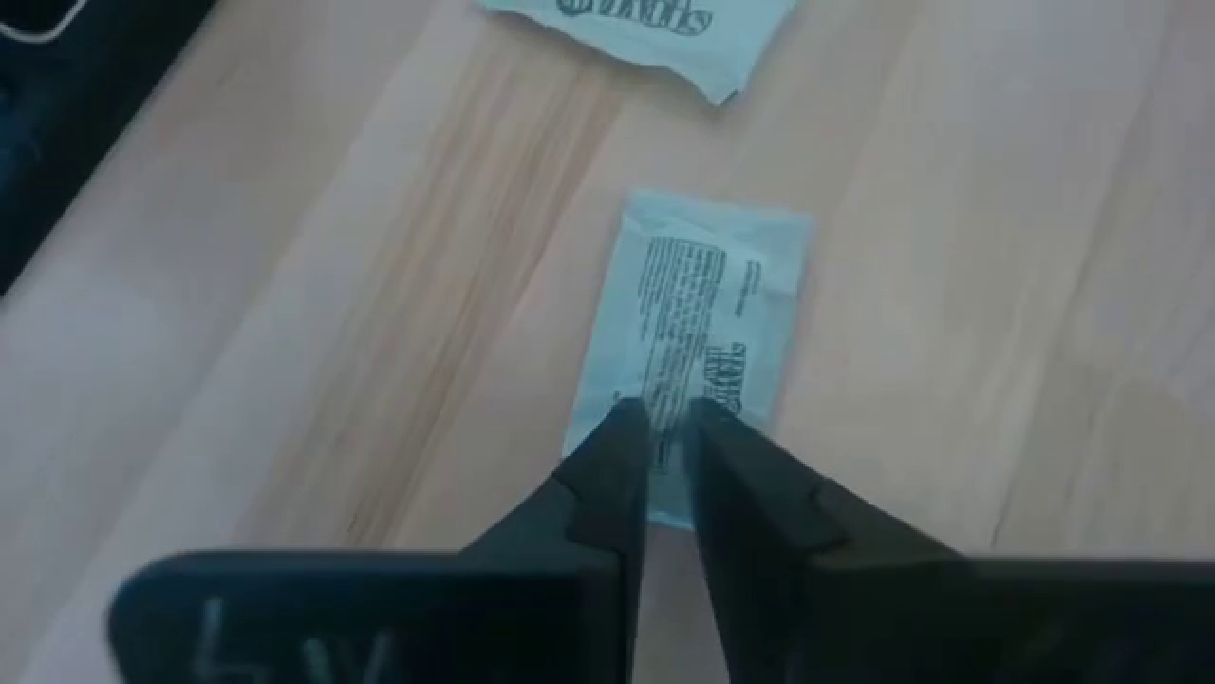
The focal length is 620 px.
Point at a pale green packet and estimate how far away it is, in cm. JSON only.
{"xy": [697, 301], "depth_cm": 9.7}
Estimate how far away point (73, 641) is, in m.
0.095
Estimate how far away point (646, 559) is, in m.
0.091
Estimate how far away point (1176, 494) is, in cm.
9.5
